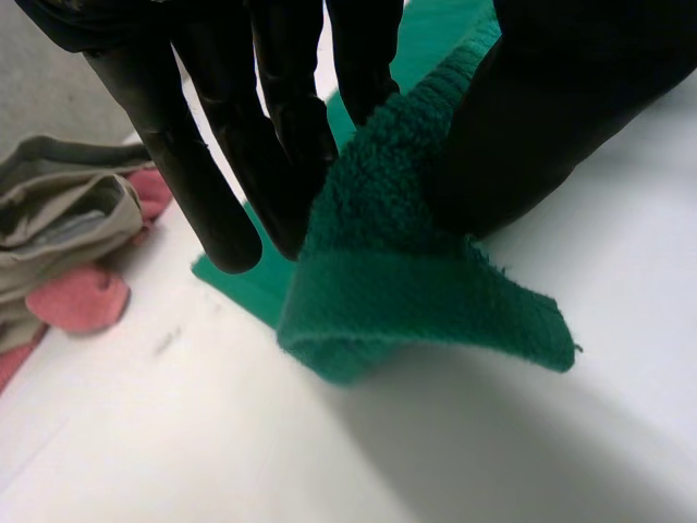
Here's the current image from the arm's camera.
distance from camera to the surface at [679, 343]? ~17.8 centimeters
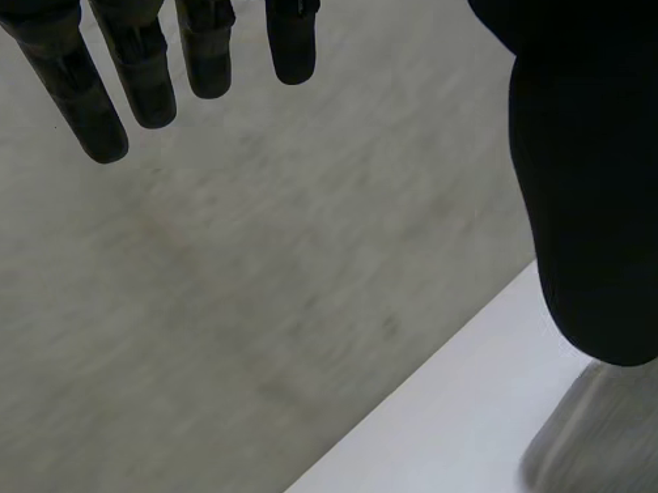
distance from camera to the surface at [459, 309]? ~77.0 centimeters
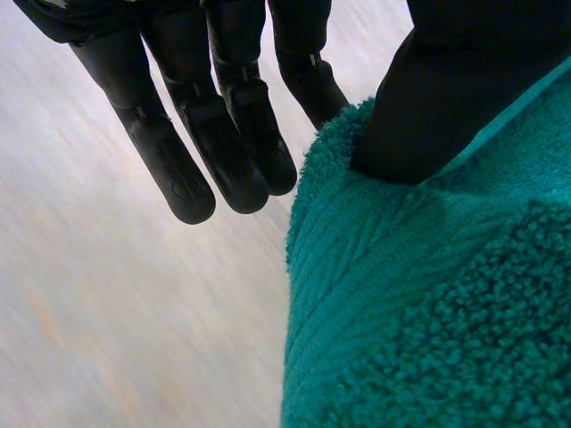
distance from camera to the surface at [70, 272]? ~53.3 centimeters
